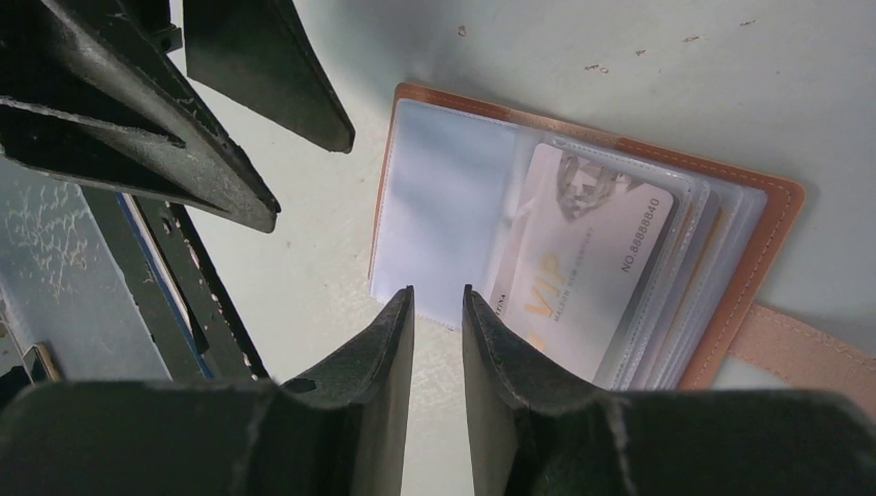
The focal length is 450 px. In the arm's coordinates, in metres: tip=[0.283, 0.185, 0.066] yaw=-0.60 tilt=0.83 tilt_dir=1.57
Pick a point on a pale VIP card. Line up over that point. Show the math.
Pale VIP card: pixel (591, 217)
Spot straight below the gripper: (497, 265)
Error right in the image: about 0.041 m
Error up in the image: about 0.027 m
Image right, in the arm's axes = (cos(yaw), sin(yaw)) = (cos(-0.60), sin(-0.60)) = (0.825, -0.565)
Image up, in the arm's axes = (-sin(yaw), cos(yaw)) = (0.565, 0.825)
Move = error right * image right + error up * image up = 0.041 * (0.825, -0.565) + 0.027 * (0.565, 0.825) = (0.049, -0.001) m
Target = tip + move = (0.283, 0.185) + (0.049, -0.001) = (0.332, 0.184) m
Distance to move = sqrt(0.049^2 + (-0.001)^2) = 0.049 m
Already lined up (within 0.02 m)? 0.049 >= 0.02, so no
